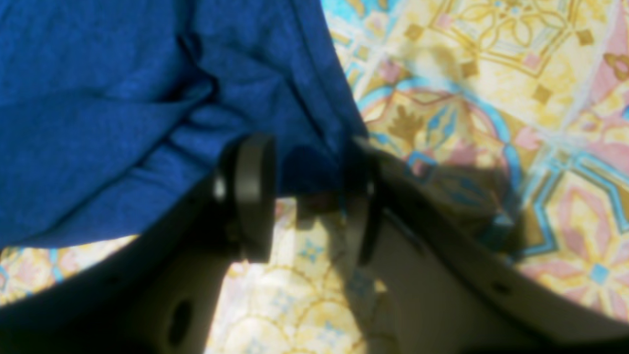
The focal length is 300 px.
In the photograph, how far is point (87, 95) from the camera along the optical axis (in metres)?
0.17

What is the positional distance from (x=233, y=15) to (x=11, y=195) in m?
0.16

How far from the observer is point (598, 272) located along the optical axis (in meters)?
0.14

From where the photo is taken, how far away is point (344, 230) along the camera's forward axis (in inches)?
6.09

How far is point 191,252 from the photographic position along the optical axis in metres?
0.07

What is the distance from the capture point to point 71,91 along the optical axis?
173 mm

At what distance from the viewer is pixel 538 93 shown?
0.15m

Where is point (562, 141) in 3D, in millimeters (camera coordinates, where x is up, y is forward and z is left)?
(16, 144, -115)

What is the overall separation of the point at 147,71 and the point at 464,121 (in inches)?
6.52

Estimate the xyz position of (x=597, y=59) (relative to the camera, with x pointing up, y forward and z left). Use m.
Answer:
(0.056, 0.146, -0.134)

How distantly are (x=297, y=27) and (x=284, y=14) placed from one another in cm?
1.1

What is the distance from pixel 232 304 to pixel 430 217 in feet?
0.40

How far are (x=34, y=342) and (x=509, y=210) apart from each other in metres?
0.17

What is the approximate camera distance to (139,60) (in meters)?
0.17

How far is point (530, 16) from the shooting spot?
0.15 metres

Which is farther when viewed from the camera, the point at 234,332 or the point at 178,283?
the point at 234,332

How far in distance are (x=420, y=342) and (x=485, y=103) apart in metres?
0.12

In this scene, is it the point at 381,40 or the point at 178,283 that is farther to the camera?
the point at 381,40

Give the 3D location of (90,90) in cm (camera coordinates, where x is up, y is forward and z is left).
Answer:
(5.0, 16.9, 13.0)

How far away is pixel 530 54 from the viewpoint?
5.87 inches
